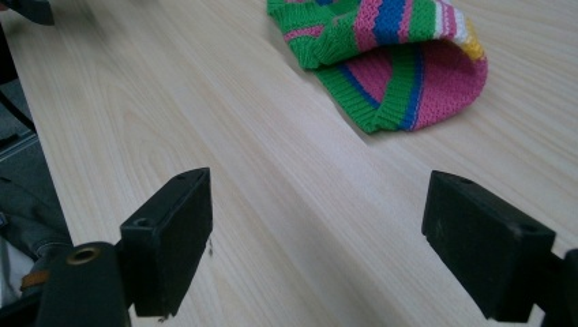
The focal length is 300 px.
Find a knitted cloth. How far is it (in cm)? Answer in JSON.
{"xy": [391, 51], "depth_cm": 22.3}
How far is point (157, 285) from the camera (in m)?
0.066
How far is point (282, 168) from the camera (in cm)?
19.5
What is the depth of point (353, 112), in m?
0.200
